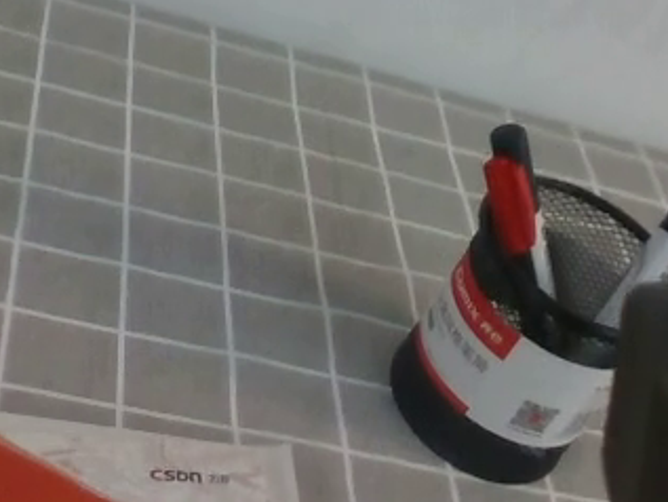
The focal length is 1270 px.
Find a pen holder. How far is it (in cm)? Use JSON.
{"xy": [496, 399], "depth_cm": 51.7}
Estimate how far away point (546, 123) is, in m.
0.799
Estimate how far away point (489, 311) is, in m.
0.507
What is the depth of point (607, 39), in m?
0.784
